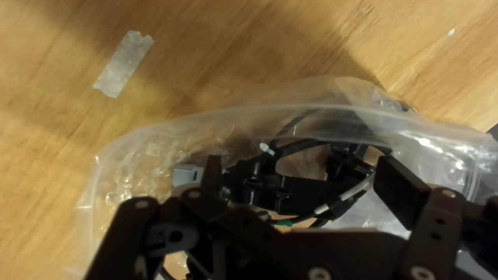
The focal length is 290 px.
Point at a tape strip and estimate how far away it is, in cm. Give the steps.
Location: (134, 47)
Opposite edges: (103, 92), (141, 35)
Apparent size = sqrt((141 - 103)^2 + (92 - 35)^2) = 69 px
Actual size ≈ 4.0 cm
Depth = focal length * actual size / apparent size = 290 * 4.0 / 69 = 16.8 cm
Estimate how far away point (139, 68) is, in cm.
16.3
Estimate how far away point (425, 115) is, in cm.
25.2
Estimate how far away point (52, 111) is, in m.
0.162
